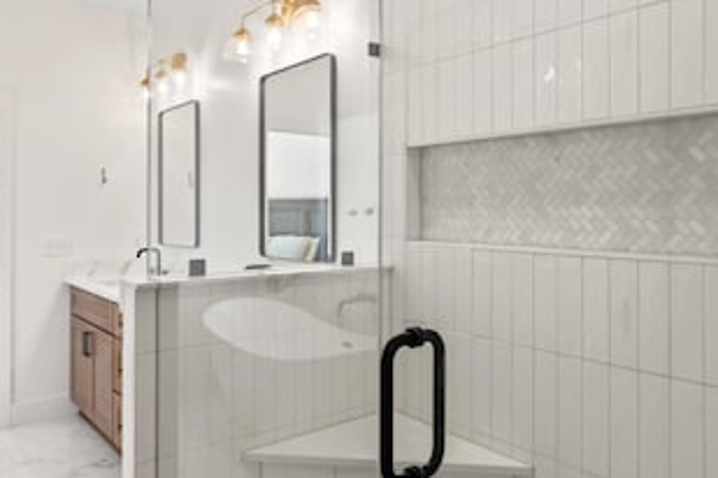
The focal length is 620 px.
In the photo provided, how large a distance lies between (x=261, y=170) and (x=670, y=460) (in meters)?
1.28

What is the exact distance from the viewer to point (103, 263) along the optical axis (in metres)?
4.03

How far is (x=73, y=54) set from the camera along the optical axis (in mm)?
3818

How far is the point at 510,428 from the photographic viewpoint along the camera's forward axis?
184 cm

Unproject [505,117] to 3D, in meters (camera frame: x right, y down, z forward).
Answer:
(0.42, -0.36, 1.80)

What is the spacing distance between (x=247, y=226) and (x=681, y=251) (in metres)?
1.15

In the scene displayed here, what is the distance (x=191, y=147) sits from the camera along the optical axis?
2.07 metres

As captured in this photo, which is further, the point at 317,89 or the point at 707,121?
the point at 317,89

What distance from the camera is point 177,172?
2.19m

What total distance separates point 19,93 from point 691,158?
363 centimetres

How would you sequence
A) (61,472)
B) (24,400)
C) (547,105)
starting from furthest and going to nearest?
(24,400) → (61,472) → (547,105)

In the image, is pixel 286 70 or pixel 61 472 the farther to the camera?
pixel 61 472

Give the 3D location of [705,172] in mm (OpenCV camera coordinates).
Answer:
(788, -157, 1439)

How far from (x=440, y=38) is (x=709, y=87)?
0.85 metres

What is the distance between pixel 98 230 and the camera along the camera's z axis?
13.1ft

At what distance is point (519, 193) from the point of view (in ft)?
6.07

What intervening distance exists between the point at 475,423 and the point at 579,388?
1.23 ft

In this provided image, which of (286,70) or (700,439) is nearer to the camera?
(700,439)

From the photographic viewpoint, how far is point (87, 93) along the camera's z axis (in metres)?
3.88

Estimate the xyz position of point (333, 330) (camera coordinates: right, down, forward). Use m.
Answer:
(-0.08, 0.25, 1.79)

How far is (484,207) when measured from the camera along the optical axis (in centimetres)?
194

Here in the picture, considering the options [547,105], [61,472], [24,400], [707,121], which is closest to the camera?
[707,121]

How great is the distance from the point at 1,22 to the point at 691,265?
3.83 meters
